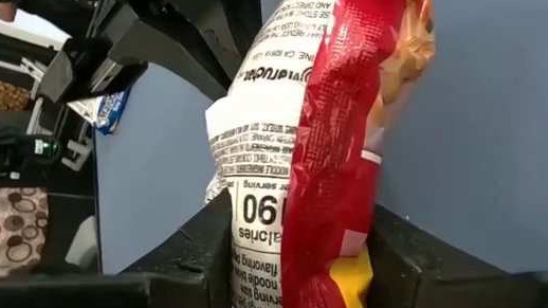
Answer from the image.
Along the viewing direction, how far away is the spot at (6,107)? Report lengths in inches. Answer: 93.6
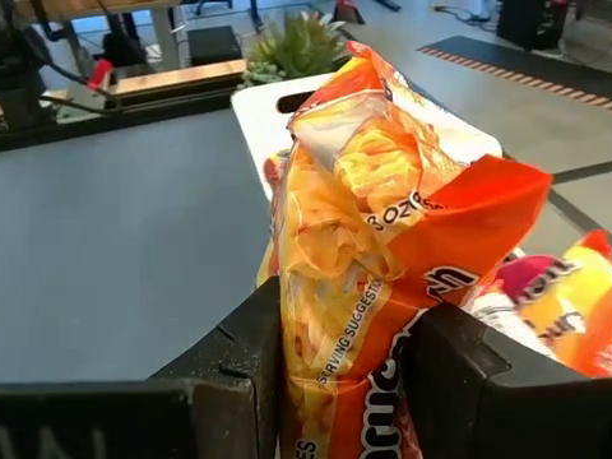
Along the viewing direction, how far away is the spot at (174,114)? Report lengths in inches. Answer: 21.5
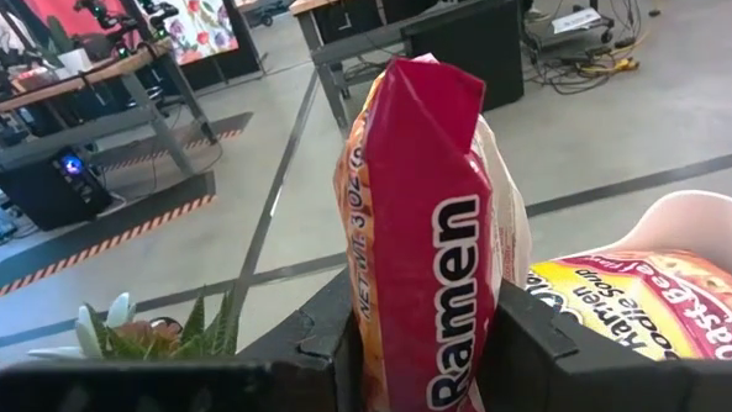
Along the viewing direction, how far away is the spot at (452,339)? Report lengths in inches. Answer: 2.8
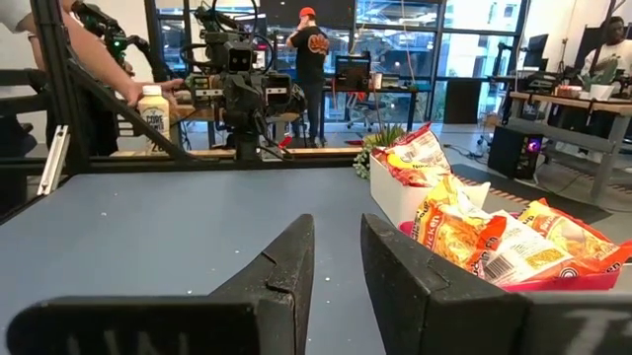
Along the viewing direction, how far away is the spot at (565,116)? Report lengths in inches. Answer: 119.8
